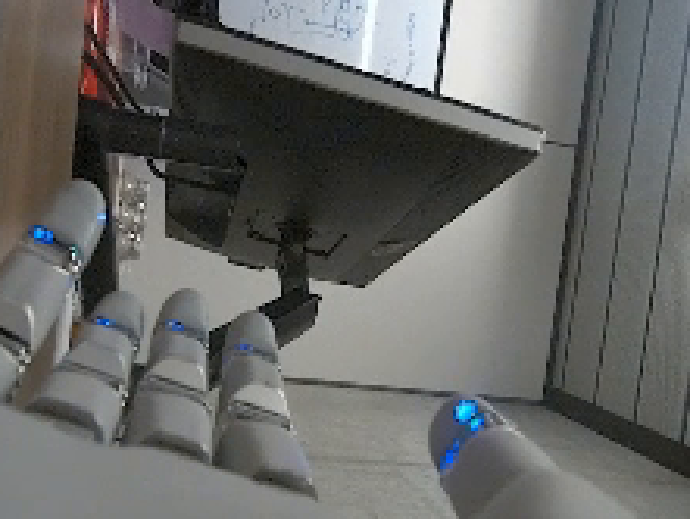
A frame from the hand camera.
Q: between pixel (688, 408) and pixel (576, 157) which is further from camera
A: Pixel (576, 157).
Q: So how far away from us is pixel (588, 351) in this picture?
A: 8 ft.
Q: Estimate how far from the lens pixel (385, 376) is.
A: 8 ft.
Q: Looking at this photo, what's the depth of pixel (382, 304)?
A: 8 ft.
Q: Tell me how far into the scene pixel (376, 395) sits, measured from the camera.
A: 8 ft.
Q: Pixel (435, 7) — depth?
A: 7 ft.
